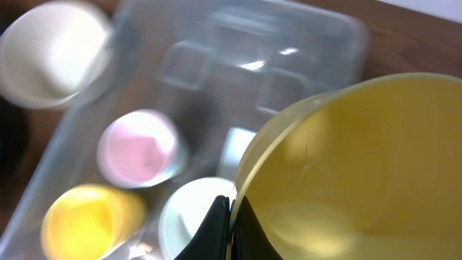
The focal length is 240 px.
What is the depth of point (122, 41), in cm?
28.0
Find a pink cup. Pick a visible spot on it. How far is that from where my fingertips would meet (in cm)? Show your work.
Where the fingertips would meet: at (228, 215), depth ≈ 9.5 cm
Pink cup: at (141, 151), depth ≈ 25.7 cm
Ahead = object depth − fingertip depth = 25.7 − 9.5 = 16.2 cm
Right of the fingertips ≈ -9.5 cm
Down from the fingertips ≈ -1.0 cm
Distance = √(ahead² + right² + down²) = √(16.2² + (-9.5)² + (-1.0)²) = 18.8 cm
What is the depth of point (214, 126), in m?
0.372
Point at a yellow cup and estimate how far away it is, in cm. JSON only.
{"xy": [95, 215], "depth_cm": 30.1}
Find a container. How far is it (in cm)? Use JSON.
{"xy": [349, 181], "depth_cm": 12.3}
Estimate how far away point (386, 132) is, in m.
0.116
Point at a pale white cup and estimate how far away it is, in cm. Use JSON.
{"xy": [53, 55], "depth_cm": 40.1}
